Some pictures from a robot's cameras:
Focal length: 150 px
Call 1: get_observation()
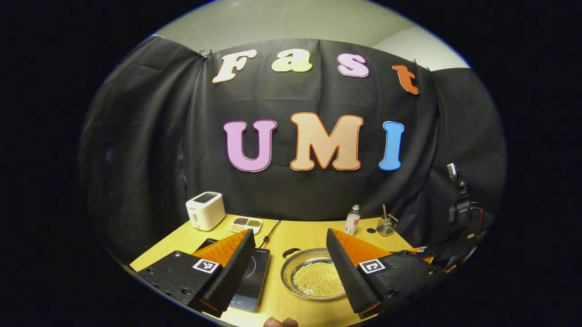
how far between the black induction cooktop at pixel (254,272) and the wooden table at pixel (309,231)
In the real scene, the black induction cooktop at pixel (254,272) and the wooden table at pixel (309,231) are separated by 382 mm, point to point.
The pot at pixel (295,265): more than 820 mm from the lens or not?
no
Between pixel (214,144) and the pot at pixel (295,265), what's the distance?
Pixel (214,144) and the pot at pixel (295,265) are 791 mm apart.
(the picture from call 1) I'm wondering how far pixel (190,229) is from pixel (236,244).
The Euclidean distance from pixel (236,244) to pixel (190,229) measures 696 mm.
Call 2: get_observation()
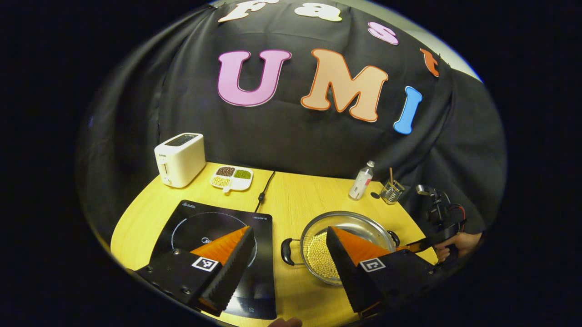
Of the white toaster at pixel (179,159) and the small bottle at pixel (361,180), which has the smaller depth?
Of the white toaster at pixel (179,159) and the small bottle at pixel (361,180), the one in front from the camera's view is the white toaster.
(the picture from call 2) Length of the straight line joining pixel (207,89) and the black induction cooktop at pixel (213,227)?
From pixel (207,89) to the black induction cooktop at pixel (213,227) it is 606 mm.
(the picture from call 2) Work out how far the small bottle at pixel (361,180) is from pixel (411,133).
The direct distance between the small bottle at pixel (361,180) and pixel (411,133) works out to 453 mm.
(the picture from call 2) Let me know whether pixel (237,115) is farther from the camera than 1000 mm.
no
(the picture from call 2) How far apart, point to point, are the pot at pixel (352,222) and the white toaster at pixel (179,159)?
In the real scene, the pot at pixel (352,222) and the white toaster at pixel (179,159) are separated by 573 mm, point to point.
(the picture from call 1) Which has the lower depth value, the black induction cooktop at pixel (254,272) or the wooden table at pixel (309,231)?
Of the black induction cooktop at pixel (254,272) and the wooden table at pixel (309,231), the shallower in depth is the black induction cooktop.
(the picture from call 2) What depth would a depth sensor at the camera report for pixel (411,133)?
In camera coordinates, pixel (411,133) has a depth of 561 mm.
